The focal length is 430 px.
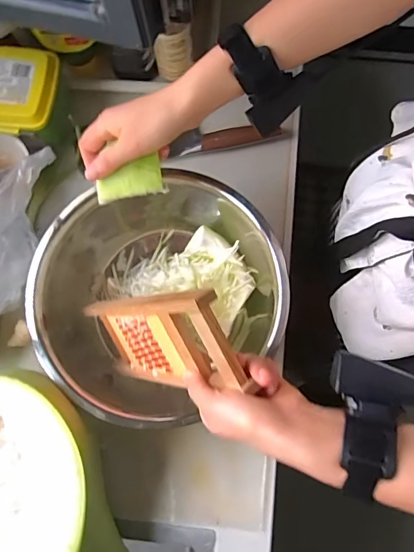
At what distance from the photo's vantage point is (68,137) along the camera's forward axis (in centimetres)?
64.3

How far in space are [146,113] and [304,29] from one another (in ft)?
0.497

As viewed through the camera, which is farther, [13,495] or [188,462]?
[188,462]

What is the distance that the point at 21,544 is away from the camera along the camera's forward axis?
1.545 ft

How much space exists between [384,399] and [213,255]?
294 mm

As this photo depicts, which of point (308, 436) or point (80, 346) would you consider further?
point (80, 346)

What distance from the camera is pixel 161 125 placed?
390 mm

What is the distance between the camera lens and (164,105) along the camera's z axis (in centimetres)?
38.3

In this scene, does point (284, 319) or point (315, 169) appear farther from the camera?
point (315, 169)

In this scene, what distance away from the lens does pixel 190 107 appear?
386mm

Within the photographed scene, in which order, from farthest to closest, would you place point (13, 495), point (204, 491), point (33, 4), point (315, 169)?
point (315, 169) > point (204, 491) > point (13, 495) > point (33, 4)

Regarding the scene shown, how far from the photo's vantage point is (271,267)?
1.924ft

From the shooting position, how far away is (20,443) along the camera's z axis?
18.20 inches

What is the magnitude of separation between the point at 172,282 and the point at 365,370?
276 mm

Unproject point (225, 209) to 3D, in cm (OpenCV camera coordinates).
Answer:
(2.4, -8.8, 57.3)

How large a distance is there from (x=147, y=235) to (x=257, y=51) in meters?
0.317

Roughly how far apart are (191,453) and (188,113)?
43.1 cm

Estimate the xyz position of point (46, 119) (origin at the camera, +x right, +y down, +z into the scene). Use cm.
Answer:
(-21.2, -20.8, 57.3)

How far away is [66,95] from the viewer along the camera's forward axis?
680mm

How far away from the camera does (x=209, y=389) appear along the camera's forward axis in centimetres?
36.2

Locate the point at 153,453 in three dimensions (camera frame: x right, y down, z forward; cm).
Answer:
(-7.1, 23.6, 58.1)

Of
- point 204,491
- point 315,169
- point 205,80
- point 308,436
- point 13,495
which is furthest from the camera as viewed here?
point 315,169

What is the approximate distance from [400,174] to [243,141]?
27.6 centimetres
